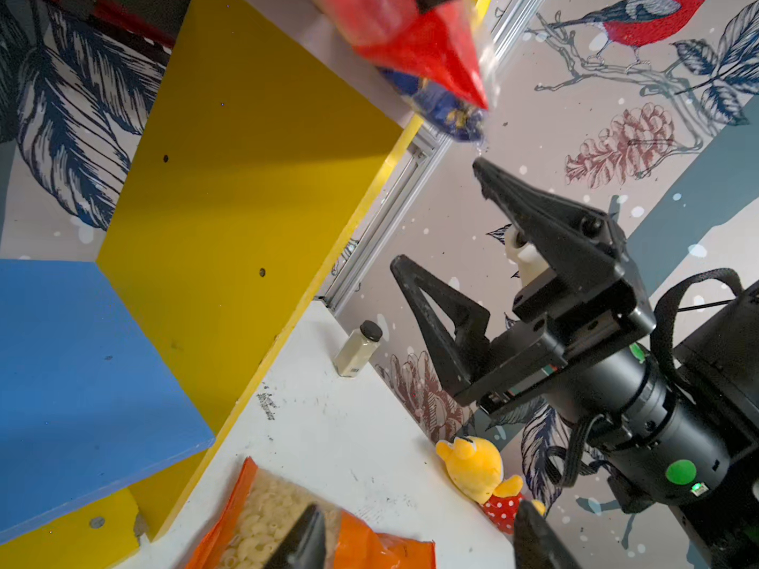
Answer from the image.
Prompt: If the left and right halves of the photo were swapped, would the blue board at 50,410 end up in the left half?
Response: No

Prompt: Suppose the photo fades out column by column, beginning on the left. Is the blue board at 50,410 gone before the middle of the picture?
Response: Yes

